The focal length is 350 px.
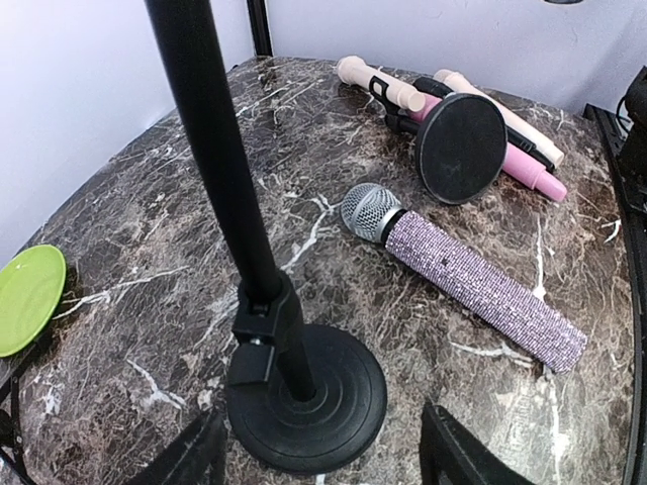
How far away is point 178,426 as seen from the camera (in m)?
0.220

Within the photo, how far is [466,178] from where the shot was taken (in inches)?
12.68

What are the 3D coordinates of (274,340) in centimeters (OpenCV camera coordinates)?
(-1.3, 3.0, 10.7)

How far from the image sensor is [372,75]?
1.456ft

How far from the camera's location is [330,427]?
0.200 meters

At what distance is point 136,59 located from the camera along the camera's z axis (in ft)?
1.568

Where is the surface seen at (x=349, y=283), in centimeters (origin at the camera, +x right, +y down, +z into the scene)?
(2.9, 3.3, 29.1)

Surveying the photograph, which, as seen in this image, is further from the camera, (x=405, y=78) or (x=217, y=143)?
(x=405, y=78)

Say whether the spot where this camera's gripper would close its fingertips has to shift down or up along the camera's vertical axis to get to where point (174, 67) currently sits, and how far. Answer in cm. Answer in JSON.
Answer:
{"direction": "up", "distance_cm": 8.8}

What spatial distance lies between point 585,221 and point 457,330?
0.723 ft

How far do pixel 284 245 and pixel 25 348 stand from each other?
302 millimetres

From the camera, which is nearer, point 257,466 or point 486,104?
point 257,466

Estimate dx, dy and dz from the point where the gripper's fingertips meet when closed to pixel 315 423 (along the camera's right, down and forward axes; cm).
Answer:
(-0.2, 6.1, 11.0)

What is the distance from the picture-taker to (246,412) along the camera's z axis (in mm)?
211

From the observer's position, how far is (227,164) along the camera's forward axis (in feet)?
0.244

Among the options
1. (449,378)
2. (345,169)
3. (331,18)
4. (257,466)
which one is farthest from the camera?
(331,18)

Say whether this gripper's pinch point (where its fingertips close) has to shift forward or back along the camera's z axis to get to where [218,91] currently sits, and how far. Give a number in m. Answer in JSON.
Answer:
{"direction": "back", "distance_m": 0.029}

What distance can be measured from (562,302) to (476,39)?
51.7cm

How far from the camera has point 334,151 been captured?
1.362ft

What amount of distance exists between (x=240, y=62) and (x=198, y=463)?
80.4cm

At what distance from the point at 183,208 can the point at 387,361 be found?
0.894 feet

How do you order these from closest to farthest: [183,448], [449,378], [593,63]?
[183,448] → [449,378] → [593,63]

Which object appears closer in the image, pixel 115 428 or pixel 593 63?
pixel 115 428

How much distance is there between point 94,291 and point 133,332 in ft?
0.262

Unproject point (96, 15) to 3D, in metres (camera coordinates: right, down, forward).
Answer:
(-0.335, -0.350, 0.376)

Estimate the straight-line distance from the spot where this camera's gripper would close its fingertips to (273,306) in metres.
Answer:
0.042

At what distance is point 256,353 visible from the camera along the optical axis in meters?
0.102
